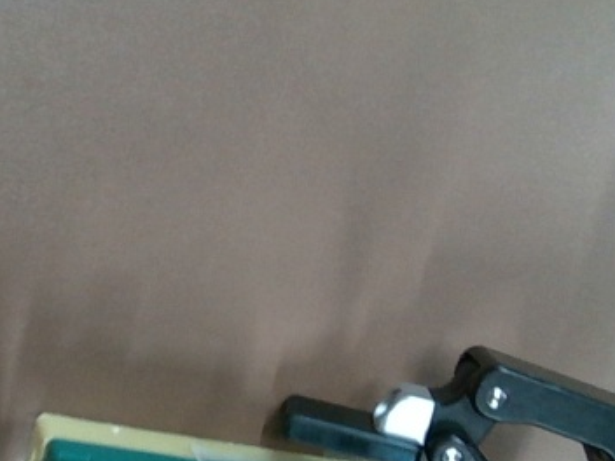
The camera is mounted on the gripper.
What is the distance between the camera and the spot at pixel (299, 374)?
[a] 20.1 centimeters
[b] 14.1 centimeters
[a]
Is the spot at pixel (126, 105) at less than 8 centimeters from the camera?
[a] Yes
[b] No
[b]
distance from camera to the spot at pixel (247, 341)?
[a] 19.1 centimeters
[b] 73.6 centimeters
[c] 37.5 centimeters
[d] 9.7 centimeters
[a]
